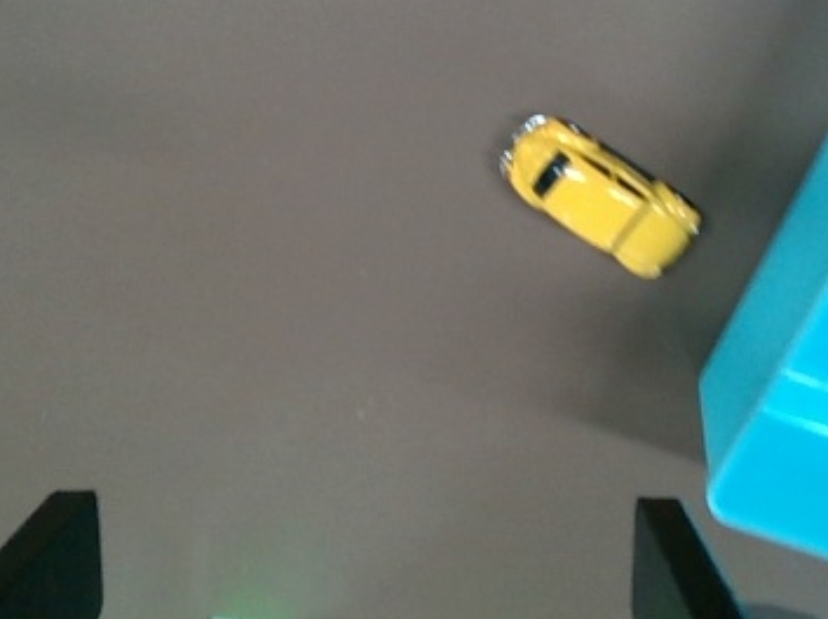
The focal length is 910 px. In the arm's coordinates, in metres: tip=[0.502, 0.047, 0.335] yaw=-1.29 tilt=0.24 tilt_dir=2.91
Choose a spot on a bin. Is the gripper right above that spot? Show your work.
Bin: at (805, 390)
Where the gripper would land: (482, 92)
Offset right in the image ~ 0.186 m
Offset up in the image ~ -0.173 m
Image right, in the arm's axes = (cos(yaw), sin(yaw)) = (cos(-1.29), sin(-1.29)) = (0.277, -0.961)
Image up, in the arm's axes = (-sin(yaw), cos(yaw)) = (0.961, 0.277)
Move = offset right * image right + offset up * image up = 0.186 * (0.277, -0.961) + (-0.173) * (0.961, 0.277) = (-0.115, -0.227) m
Target = tip + move = (0.502, 0.047) + (-0.115, -0.227) = (0.387, -0.180) m
Length of the move = sqrt((-0.115)**2 + (-0.227)**2) = 0.254 m
Lined up (within 0.02 m)? 0.254 >= 0.02, so no
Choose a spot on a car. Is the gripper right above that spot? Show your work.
Car: at (603, 195)
Where the gripper would land: (482, 92)
Offset right in the image ~ 0.063 m
Offset up in the image ~ -0.045 m
Image right, in the arm's axes = (cos(yaw), sin(yaw)) = (cos(-1.29), sin(-1.29)) = (0.277, -0.961)
Image up, in the arm's axes = (-sin(yaw), cos(yaw)) = (0.961, 0.277)
Move = offset right * image right + offset up * image up = 0.063 * (0.277, -0.961) + (-0.045) * (0.961, 0.277) = (-0.026, -0.073) m
Target = tip + move = (0.502, 0.047) + (-0.026, -0.073) = (0.476, -0.026) m
Length of the move = sqrt((-0.026)**2 + (-0.073)**2) = 0.077 m
Lined up (within 0.02 m)? 0.077 >= 0.02, so no
